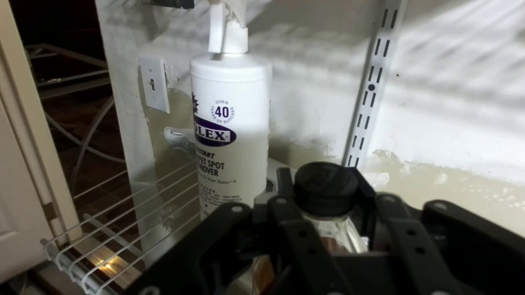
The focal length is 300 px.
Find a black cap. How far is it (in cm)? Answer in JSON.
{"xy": [325, 185], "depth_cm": 14.6}
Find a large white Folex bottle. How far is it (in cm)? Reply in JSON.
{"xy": [230, 73], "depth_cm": 26.4}
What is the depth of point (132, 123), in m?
0.731
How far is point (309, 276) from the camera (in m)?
0.076
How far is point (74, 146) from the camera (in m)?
2.228
